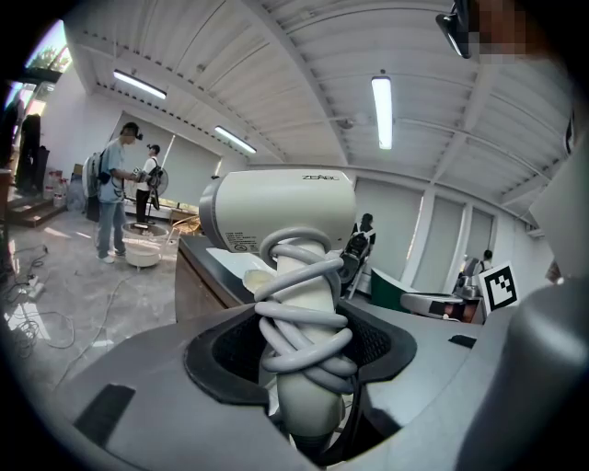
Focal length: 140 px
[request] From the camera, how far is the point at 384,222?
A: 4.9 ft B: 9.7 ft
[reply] B
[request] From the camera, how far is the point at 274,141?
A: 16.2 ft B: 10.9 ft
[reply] B
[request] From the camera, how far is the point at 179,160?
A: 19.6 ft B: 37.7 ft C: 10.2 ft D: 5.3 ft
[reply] C
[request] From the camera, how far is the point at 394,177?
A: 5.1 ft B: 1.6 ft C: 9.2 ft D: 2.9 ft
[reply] C
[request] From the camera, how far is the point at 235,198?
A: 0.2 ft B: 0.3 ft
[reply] B
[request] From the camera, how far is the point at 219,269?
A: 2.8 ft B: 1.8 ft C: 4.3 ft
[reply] B
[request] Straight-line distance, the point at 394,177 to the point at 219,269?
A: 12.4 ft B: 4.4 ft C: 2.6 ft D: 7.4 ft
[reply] A
